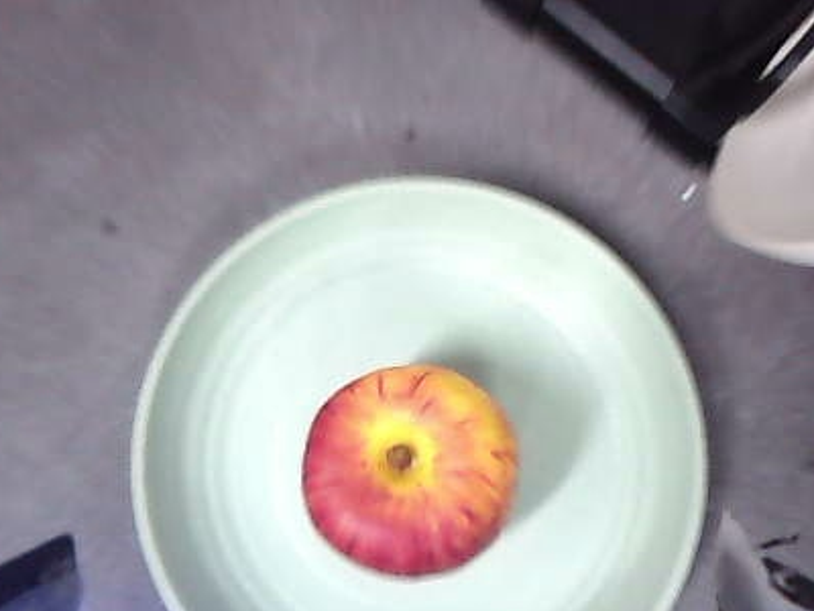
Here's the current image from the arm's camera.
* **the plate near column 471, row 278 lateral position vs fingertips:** right 0.024 m
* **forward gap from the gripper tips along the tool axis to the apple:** 0.132 m
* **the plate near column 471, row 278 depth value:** 0.338 m
